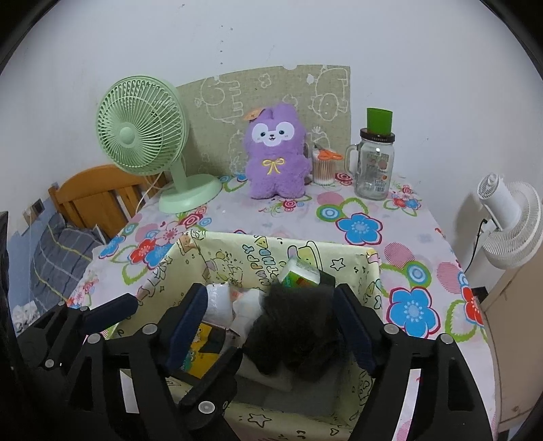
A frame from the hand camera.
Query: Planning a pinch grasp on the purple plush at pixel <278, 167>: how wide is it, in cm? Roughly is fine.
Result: About 12 cm
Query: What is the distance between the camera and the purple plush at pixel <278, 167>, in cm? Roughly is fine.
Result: About 39 cm
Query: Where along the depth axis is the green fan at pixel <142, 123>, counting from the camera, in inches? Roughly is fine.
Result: About 11 in
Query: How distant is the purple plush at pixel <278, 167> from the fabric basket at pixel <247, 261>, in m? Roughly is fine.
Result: About 0.25 m
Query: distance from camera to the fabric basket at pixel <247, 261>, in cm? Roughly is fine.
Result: About 20 cm
